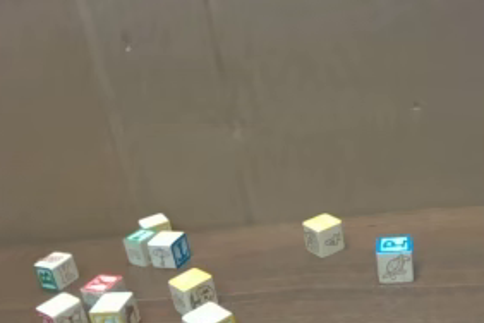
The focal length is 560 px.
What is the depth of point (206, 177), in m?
0.650
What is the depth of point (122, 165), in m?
0.666
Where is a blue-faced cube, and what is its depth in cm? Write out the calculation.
Location: (393, 246)
Edges: (394, 236), (394, 282)
Apparent size = 282 − 236 = 46 px
Actual size ≈ 4.0 cm
Distance from the camera = focal length × actual size ÷ apparent size = 560 × 4.0 ÷ 46 = 48.7 cm
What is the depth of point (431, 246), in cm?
53.1
